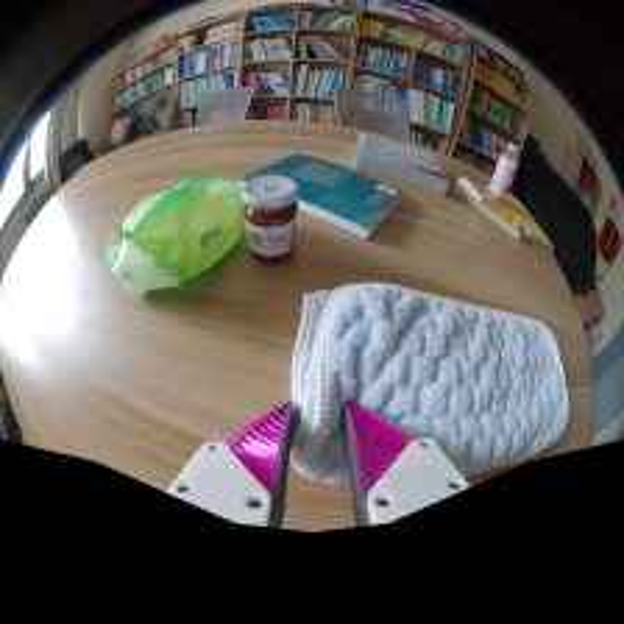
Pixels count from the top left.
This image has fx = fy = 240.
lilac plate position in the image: not visible
closer one (the spot at pixel [360, 146], the spot at pixel [243, 480]): the spot at pixel [243, 480]
green bag pixel: [174, 229]
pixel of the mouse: mouse not visible
point-to-point distance the spot at pixel [235, 302]–the spot at pixel [137, 291]: 11.5 cm
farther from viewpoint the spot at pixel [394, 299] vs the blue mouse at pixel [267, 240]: not in this picture
jam jar position in the image: [271, 215]
